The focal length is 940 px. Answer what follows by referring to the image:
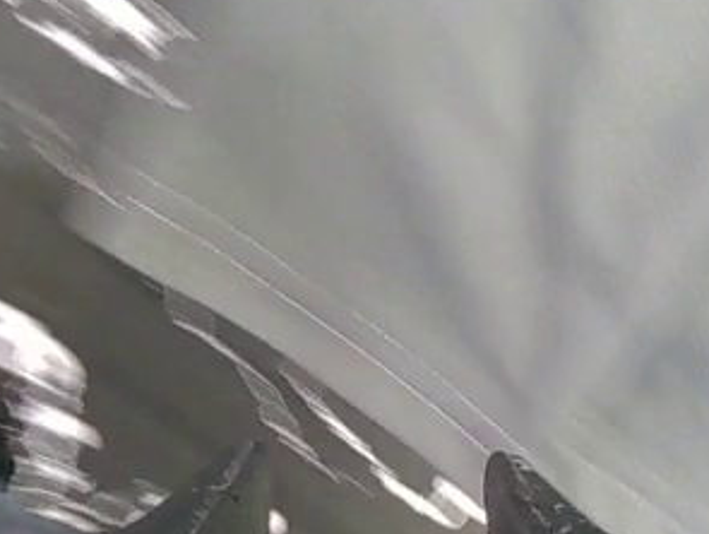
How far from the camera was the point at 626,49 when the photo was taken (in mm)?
201

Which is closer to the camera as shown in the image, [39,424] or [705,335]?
[705,335]

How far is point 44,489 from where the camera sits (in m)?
0.257

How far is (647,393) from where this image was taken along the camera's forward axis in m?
0.216

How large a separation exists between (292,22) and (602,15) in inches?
2.65

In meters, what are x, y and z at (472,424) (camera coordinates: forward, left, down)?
(0.227, -0.029, 0.039)

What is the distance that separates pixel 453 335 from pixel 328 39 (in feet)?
0.240

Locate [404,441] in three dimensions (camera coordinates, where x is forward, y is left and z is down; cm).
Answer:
(23.1, -1.3, 4.4)

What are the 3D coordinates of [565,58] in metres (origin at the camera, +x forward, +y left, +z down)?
(0.204, -0.045, -0.044)

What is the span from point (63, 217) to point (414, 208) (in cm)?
8.8

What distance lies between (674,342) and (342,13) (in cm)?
10.5

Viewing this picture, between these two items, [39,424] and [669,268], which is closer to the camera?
[669,268]

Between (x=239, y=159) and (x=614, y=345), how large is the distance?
0.320 ft

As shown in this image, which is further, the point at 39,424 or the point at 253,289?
the point at 39,424

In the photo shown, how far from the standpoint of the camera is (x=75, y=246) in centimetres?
23.8

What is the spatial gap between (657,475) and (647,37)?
10.1 cm

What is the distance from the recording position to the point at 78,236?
9.35 inches

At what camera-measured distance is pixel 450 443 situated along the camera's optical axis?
229 millimetres

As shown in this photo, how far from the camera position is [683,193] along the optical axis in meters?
0.205

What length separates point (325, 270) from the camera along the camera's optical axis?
8.89 inches

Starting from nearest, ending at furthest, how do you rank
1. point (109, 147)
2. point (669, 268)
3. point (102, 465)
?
1. point (669, 268)
2. point (109, 147)
3. point (102, 465)

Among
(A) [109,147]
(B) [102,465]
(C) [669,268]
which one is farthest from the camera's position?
(B) [102,465]

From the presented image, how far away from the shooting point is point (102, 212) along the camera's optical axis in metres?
0.235
